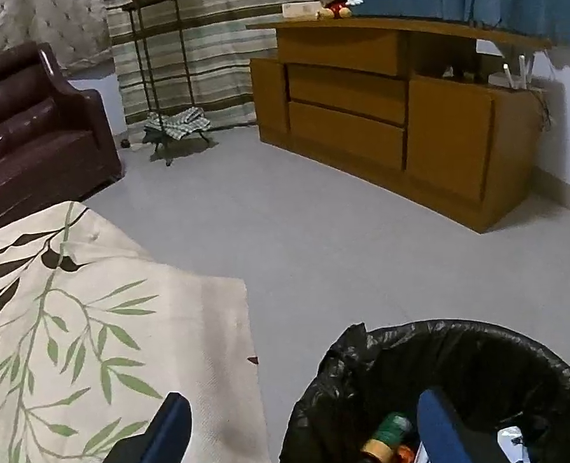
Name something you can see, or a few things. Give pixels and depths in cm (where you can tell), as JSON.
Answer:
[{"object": "black plastic bag", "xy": [457, 336], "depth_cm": 30.0}, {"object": "yellow band", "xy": [378, 450]}]

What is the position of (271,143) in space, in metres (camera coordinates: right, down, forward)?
(-0.076, -0.482, 2.096)

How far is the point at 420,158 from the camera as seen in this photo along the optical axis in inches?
51.94

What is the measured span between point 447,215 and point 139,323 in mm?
1321

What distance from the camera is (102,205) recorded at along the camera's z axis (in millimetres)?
1799

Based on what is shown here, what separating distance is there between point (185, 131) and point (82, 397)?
2.058m

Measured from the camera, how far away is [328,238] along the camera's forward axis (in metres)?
1.303

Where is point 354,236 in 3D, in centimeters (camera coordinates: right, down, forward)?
(23.1, 1.4, 130.0)

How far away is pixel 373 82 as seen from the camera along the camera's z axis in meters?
1.345

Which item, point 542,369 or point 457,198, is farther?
point 457,198

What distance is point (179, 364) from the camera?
0.174 m

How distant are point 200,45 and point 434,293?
1933mm

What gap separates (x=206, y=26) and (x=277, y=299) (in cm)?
180.1

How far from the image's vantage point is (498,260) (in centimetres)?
111.3

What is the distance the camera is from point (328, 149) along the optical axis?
173.1 cm

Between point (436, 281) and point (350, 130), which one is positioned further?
point (350, 130)

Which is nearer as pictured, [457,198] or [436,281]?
[436,281]

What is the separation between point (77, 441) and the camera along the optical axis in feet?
0.447
